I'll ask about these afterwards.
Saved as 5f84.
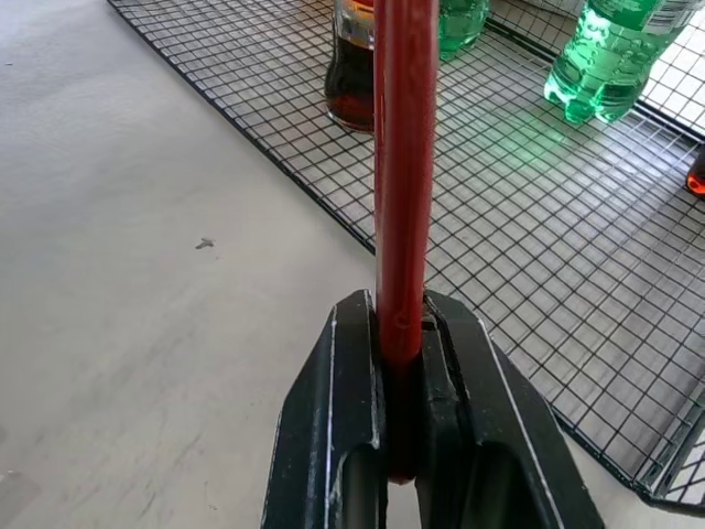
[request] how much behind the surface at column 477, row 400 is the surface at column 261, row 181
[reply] The depth of the surface at column 261, row 181 minus the depth of the surface at column 477, row 400 comes out to 17.5cm.
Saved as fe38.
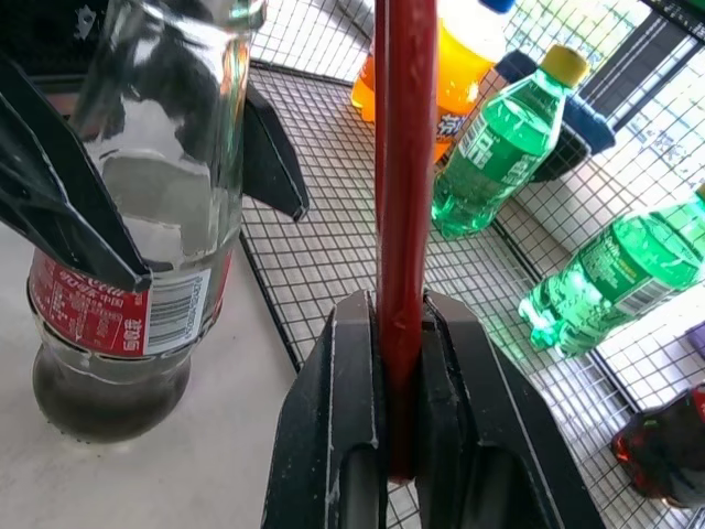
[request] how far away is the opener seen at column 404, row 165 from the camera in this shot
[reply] The range from the camera to the opener seen at column 404, row 165 is 5.9cm.
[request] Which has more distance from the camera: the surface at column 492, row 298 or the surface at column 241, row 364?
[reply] Looking at the surface at column 241, row 364 and the surface at column 492, row 298, the one further back is the surface at column 492, row 298.
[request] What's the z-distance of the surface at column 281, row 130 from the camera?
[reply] As far as I can tell, the surface at column 281, row 130 is 13.2cm from the camera.
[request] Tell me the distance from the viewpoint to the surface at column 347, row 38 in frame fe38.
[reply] In camera coordinates, the surface at column 347, row 38 in frame fe38 has a depth of 51.5cm.
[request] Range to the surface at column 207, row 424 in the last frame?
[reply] In camera coordinates, the surface at column 207, row 424 in the last frame has a depth of 18.9cm.
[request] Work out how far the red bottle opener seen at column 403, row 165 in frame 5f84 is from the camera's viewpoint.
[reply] The distance from the camera to the red bottle opener seen at column 403, row 165 in frame 5f84 is 5.8cm.
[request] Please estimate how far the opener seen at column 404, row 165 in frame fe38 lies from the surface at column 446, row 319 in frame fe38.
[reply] Measured in 3D, the distance from the opener seen at column 404, row 165 in frame fe38 to the surface at column 446, row 319 in frame fe38 is 3.0cm.
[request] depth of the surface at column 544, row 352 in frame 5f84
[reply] Looking through the camera, the surface at column 544, row 352 in frame 5f84 is about 19.3cm away.
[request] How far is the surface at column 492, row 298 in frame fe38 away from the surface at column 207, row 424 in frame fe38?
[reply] The Euclidean distance from the surface at column 492, row 298 in frame fe38 to the surface at column 207, row 424 in frame fe38 measures 23.1cm.
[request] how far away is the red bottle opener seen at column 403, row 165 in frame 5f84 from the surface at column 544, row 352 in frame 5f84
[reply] The red bottle opener seen at column 403, row 165 in frame 5f84 lies at a distance from the surface at column 544, row 352 in frame 5f84 of about 16.6cm.
